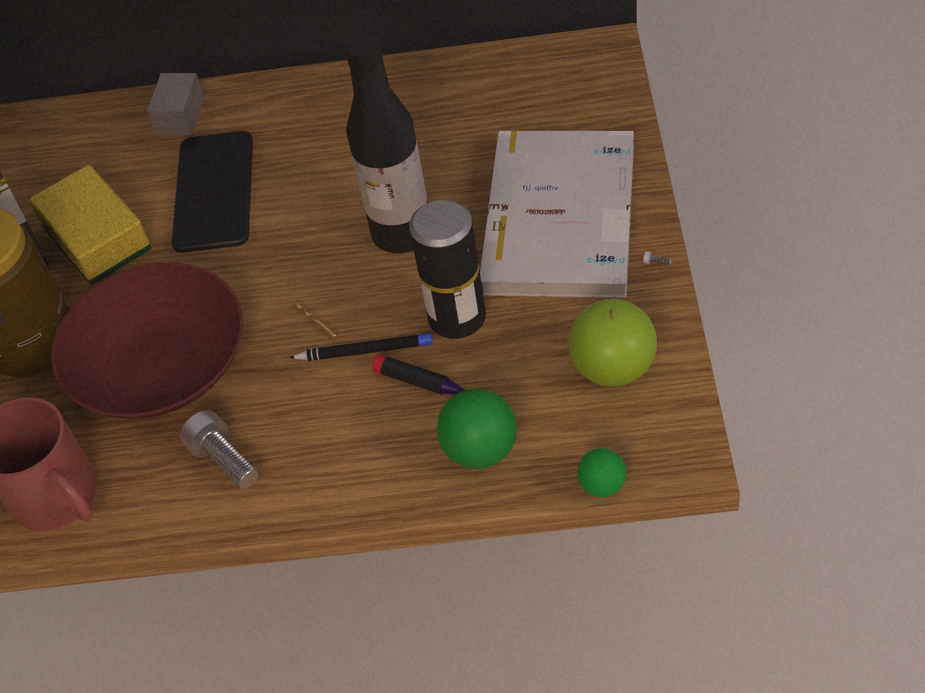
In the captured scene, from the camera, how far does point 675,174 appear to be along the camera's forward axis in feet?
7.775

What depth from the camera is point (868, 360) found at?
2.094 m

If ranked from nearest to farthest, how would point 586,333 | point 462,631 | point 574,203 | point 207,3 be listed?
point 586,333, point 574,203, point 207,3, point 462,631

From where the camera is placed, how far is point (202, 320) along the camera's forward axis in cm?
128.5

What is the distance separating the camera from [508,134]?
1.377m

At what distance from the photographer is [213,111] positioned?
147.4 centimetres

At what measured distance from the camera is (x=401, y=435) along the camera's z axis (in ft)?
3.921

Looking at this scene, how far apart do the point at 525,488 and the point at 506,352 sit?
5.65 inches

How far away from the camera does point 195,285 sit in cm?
128.6

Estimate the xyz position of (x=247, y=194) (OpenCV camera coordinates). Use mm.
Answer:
(-214, -152, 1382)

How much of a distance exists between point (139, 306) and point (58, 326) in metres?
0.077

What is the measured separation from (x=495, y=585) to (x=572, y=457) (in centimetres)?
80.8

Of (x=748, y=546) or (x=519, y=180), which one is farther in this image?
(x=748, y=546)

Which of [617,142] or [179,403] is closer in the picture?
[179,403]

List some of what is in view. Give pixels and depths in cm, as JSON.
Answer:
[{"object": "bowl", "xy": [147, 340], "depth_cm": 128.5}, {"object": "bolt", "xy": [213, 443], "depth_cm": 117.6}]

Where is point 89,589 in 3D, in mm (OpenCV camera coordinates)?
(-538, 350, 1999)

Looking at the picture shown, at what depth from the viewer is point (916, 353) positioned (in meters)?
2.093

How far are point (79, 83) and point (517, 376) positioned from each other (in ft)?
2.286
